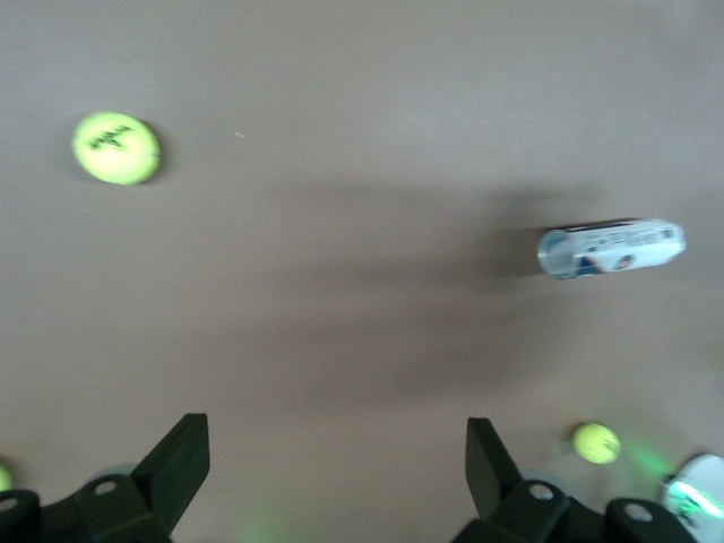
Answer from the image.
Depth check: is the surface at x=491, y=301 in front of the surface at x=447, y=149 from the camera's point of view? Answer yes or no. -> no
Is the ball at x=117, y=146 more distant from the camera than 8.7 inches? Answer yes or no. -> yes
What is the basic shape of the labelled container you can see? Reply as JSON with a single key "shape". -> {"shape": "cylinder"}
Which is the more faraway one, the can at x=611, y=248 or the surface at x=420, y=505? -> the surface at x=420, y=505
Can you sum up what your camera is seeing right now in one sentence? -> I see a plain greyish surface with a few yellow-green tennis balls, a clear-ended container with a white and blue label, and my black gripper jaws at the bottom edge, with a glowing green light at the lower right.
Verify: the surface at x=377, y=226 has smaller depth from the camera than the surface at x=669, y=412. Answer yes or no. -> yes
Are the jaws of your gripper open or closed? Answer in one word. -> Open
